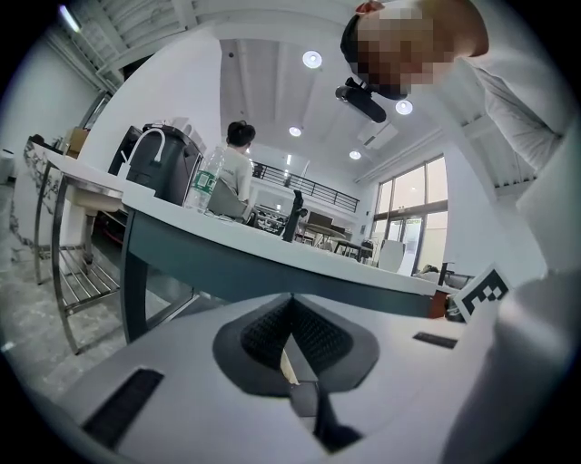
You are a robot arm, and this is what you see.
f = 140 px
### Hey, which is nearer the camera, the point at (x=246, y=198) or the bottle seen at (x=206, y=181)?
the bottle seen at (x=206, y=181)

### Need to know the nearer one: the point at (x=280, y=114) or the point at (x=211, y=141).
the point at (x=211, y=141)

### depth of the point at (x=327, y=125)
453 cm

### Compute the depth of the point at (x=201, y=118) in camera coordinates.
199 cm

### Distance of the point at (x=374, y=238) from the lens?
530 cm

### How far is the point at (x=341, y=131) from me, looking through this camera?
458 cm

